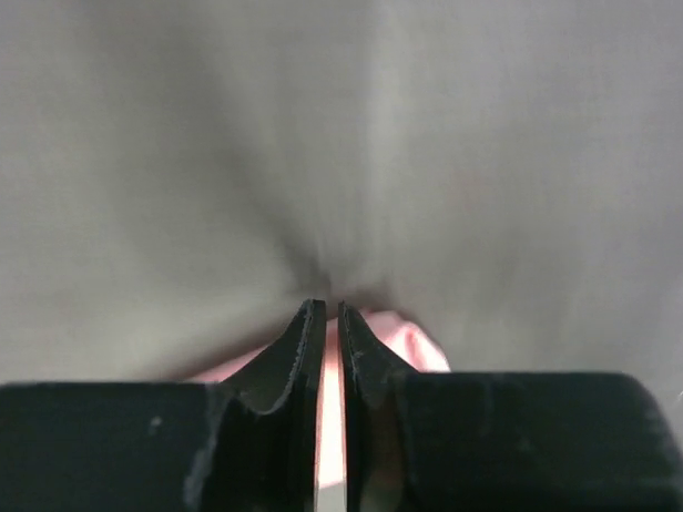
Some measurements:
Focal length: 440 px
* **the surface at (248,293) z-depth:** 15 cm
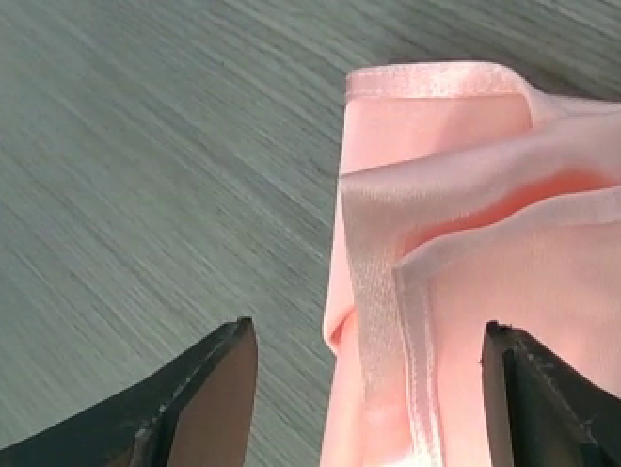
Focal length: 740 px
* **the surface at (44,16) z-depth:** 32 cm
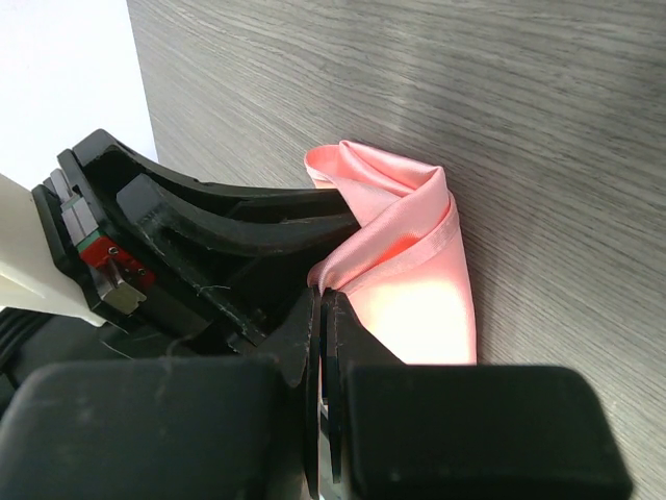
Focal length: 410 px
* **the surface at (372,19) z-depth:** 17 cm
